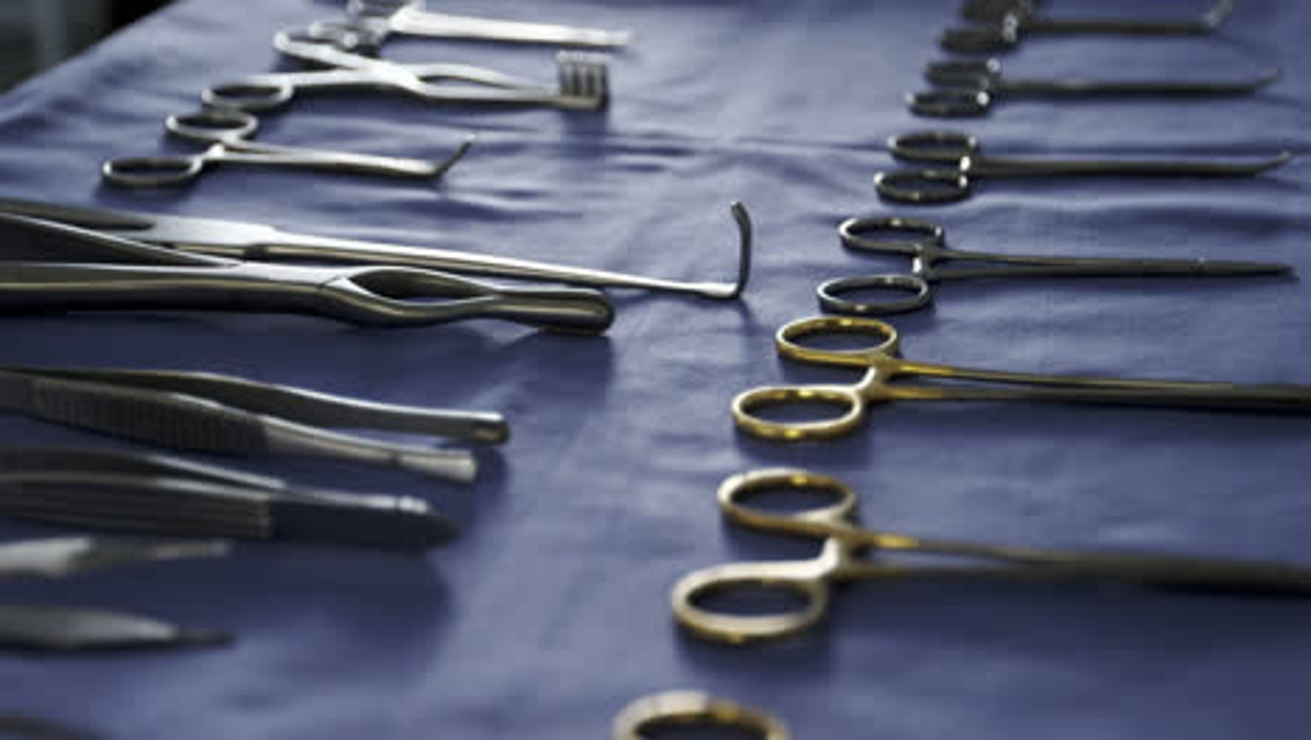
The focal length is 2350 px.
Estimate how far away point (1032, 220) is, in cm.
69.9
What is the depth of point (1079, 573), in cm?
49.4
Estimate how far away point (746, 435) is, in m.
0.56
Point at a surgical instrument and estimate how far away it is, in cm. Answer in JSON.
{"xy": [984, 267], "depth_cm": 65.8}
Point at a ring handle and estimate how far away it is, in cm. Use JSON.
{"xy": [757, 584], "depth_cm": 50.3}
